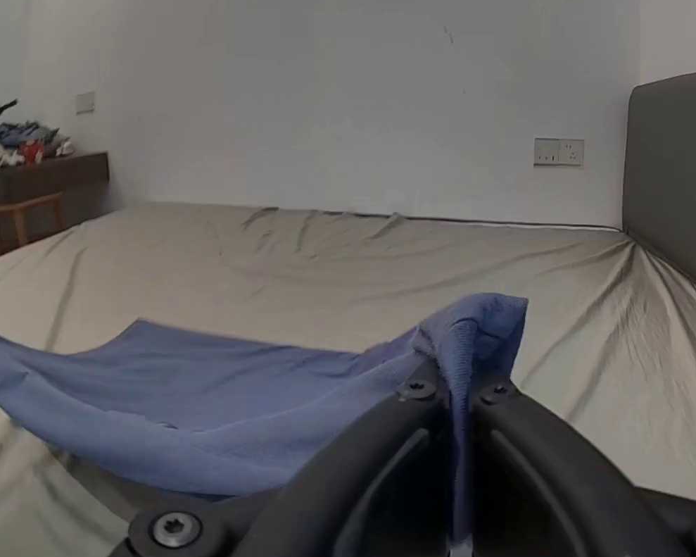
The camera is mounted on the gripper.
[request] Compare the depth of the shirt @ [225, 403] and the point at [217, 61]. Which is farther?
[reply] The point at [217, 61], I'd say.
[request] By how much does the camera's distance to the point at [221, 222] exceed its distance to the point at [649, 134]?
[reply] The gap is 20.5 in.
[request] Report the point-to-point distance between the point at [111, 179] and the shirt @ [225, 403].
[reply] roughly 67.9 in
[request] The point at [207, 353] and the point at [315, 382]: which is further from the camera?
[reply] Farther: the point at [207, 353]
